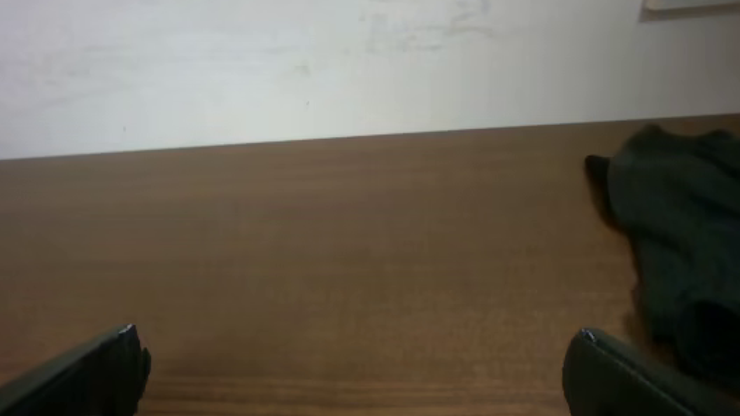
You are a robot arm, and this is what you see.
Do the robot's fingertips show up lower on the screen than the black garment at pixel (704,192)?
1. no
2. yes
2.
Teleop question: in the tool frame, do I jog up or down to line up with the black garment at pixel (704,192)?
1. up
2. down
2.
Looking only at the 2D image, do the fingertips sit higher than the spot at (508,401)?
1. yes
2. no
1.
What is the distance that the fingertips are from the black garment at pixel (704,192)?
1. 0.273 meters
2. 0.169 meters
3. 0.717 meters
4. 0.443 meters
4.
